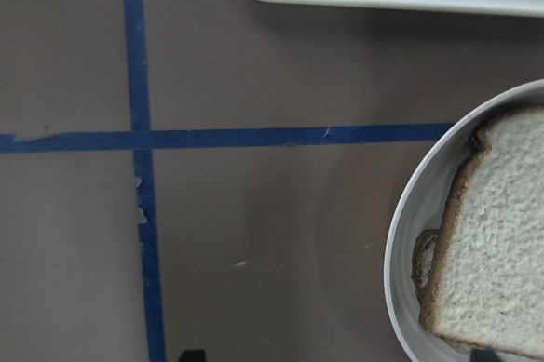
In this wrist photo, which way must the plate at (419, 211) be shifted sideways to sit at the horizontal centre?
left
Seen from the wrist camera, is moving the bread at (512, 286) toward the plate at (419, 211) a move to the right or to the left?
left
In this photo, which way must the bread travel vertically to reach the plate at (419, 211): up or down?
up
